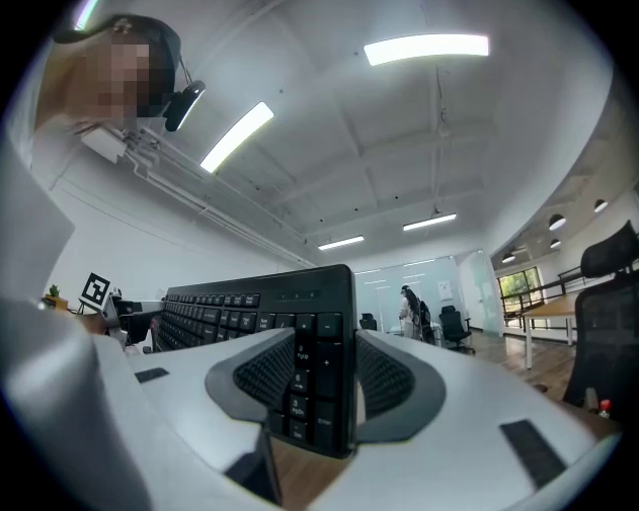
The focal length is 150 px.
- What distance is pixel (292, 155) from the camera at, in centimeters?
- 243.3 cm
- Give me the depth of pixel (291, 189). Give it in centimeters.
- 315.9 cm
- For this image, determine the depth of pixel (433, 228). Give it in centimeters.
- 368.5 cm
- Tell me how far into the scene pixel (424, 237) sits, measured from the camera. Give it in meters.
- 3.760 m
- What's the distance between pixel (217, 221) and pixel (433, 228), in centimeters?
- 527.6 cm
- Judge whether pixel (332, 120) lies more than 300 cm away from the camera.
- no
